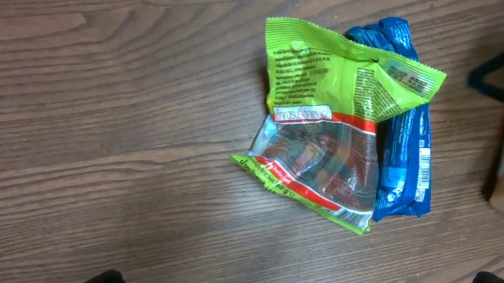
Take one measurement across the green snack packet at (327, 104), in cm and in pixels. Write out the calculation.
Physical size ≈ 12.7 cm
Opposite edges: (283, 194), (358, 44)
Size in the image = √((358 − 283)² + (194 − 44)²) = 168 px
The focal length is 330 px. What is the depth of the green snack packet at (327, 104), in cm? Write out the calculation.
Depth = focal length × physical size ÷ size in the image = 330 × 12.7 ÷ 168 = 24.9 cm
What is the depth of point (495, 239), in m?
0.33
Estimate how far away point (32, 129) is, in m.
0.26
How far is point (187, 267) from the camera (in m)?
0.28
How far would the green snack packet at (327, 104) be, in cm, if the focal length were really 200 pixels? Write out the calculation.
Depth = focal length × physical size ÷ size in the image = 200 × 12.7 ÷ 168 = 15.1 cm
